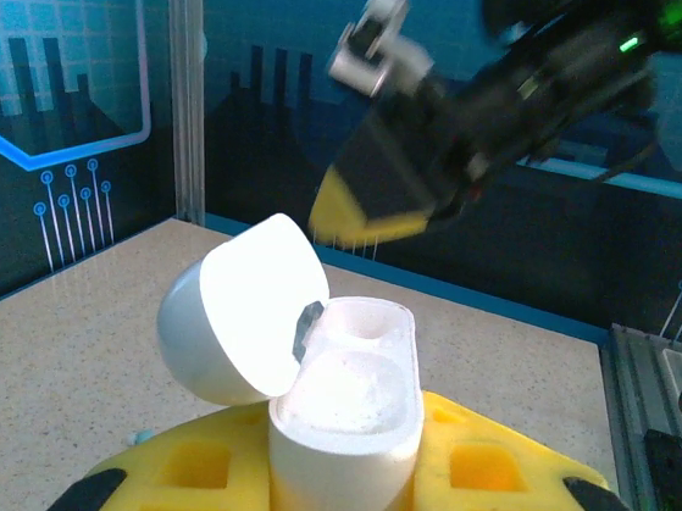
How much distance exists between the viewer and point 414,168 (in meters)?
0.235

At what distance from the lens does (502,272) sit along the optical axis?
71.5cm

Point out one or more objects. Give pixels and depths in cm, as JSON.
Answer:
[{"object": "white charging case", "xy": [341, 445], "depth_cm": 5.7}]

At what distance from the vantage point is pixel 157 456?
0.065 m

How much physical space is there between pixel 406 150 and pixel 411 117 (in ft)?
0.056

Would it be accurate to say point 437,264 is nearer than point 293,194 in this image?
Yes

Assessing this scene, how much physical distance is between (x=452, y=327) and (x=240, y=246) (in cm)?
59.2

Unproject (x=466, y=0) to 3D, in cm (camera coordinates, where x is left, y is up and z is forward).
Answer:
(-16.0, 32.6, 59.9)

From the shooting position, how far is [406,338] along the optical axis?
0.080 m

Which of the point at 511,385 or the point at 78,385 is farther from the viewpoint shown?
the point at 511,385

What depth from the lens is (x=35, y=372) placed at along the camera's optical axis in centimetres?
47.8

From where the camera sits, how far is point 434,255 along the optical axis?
2.454 ft

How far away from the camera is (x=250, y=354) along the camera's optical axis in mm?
61

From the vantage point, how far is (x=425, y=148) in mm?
236

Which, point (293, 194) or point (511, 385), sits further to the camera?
point (293, 194)

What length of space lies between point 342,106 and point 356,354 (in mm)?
687

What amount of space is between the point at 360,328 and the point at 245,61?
750mm

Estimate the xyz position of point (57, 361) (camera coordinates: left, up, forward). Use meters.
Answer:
(0.299, -0.112, 0.495)
